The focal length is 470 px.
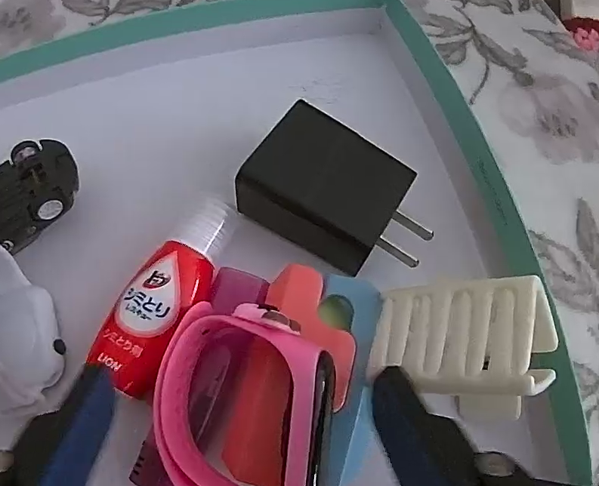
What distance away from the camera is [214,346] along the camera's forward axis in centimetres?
14.5

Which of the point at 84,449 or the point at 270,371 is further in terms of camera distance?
the point at 270,371

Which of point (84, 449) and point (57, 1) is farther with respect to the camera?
point (57, 1)

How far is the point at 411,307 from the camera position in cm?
13.3

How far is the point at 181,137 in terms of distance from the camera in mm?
191

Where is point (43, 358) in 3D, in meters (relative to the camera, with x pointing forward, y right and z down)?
(0.137, -0.086, 0.040)

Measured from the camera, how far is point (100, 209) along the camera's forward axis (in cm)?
17.5

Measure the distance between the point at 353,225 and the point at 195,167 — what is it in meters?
0.074

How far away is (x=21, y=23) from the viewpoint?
22.7cm

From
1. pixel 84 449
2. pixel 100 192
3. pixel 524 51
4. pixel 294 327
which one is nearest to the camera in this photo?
pixel 84 449

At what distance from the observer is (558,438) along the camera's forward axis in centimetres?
13.4

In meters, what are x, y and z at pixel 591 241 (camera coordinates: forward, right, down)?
(0.182, 0.134, -0.001)

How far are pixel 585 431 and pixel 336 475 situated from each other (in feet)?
0.271

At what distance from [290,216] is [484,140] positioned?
0.079m

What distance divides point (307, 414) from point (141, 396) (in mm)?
58

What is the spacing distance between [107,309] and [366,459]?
10.5 centimetres

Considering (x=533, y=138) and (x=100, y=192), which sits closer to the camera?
(x=100, y=192)

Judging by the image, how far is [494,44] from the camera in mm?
231

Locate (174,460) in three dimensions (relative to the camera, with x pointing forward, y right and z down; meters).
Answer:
(0.117, -0.033, 0.061)

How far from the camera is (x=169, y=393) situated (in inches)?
4.89

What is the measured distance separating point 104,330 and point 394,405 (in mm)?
93

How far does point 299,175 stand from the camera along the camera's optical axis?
15.2 centimetres

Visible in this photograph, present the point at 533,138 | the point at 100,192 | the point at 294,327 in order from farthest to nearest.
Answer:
the point at 533,138
the point at 100,192
the point at 294,327
